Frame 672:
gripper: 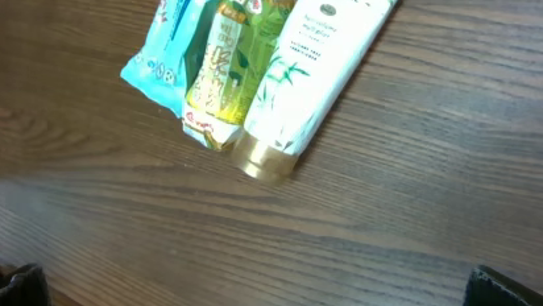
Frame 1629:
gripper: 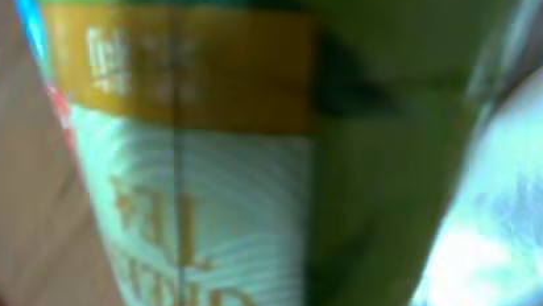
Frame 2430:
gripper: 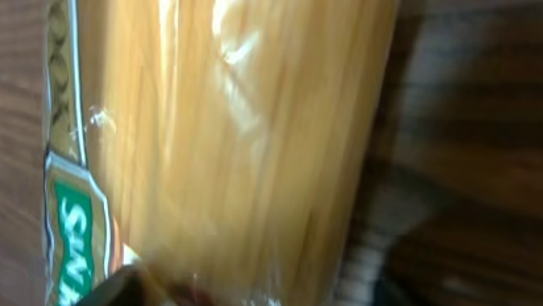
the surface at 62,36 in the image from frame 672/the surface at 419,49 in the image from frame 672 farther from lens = The surface at 62,36 in the image from frame 672.
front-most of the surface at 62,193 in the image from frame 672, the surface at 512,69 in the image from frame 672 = The surface at 512,69 in the image from frame 672.
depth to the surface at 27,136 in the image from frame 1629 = 28.9 cm.
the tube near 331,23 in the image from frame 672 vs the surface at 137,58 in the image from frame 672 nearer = The tube near 331,23 in the image from frame 672.
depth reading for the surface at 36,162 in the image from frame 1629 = 29.1 cm.
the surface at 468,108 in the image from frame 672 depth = 29.1 cm.
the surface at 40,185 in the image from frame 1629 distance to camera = 29.5 cm.
